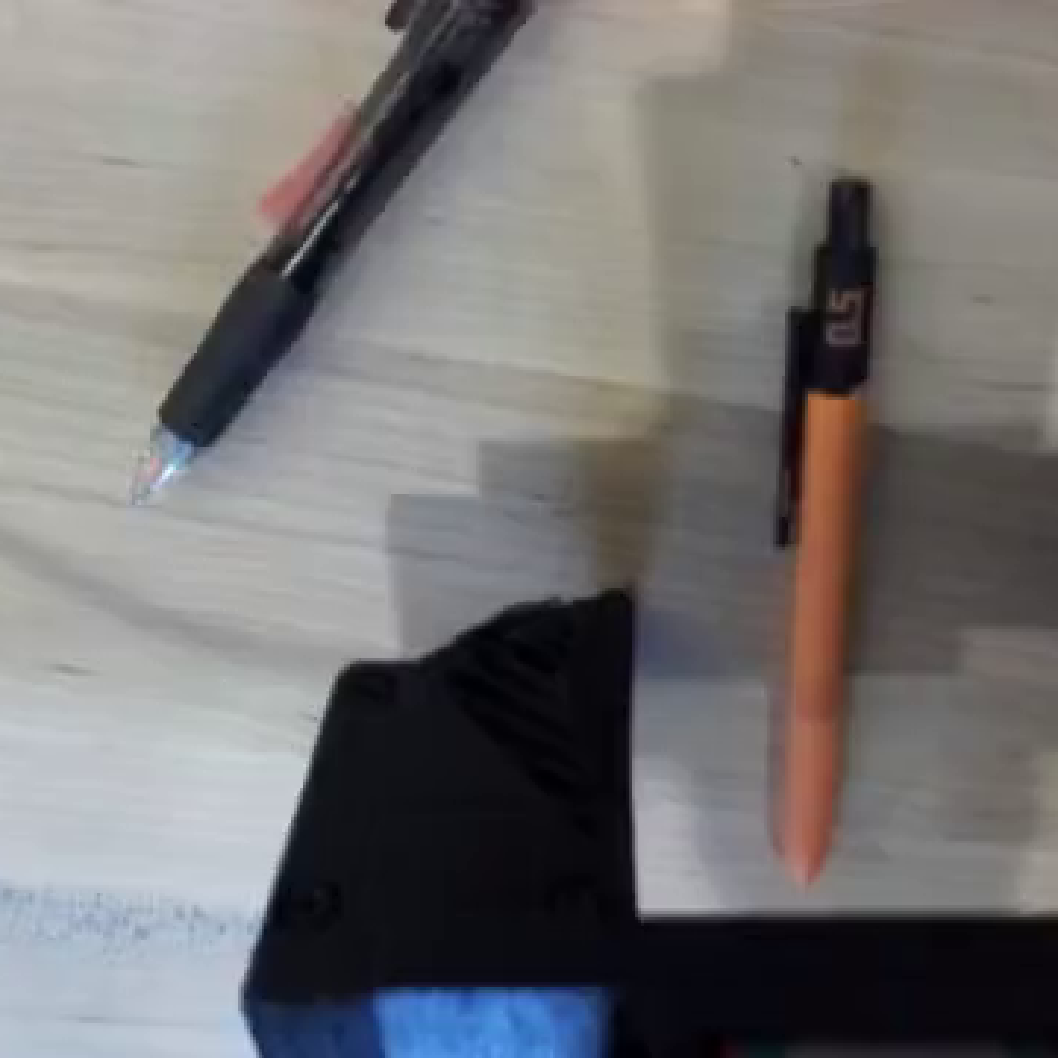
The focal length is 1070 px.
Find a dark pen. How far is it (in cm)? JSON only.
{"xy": [418, 74], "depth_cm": 15.4}
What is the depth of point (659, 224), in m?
0.17
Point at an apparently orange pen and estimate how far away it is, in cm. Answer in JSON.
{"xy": [830, 327], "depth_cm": 17.0}
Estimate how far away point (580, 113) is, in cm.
16.4
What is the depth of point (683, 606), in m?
0.20
